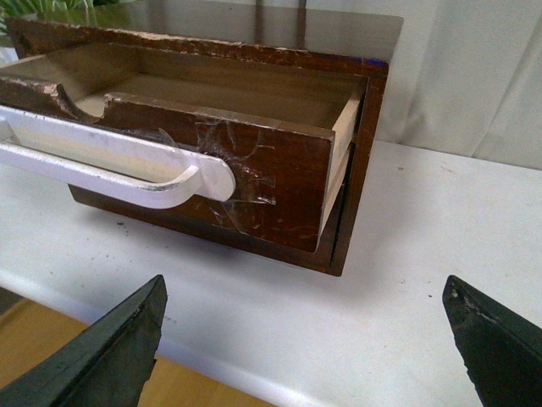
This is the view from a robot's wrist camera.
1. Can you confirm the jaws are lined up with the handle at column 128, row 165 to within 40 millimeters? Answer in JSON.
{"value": false}
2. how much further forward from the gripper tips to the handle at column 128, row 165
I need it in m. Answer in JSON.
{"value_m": 0.126}
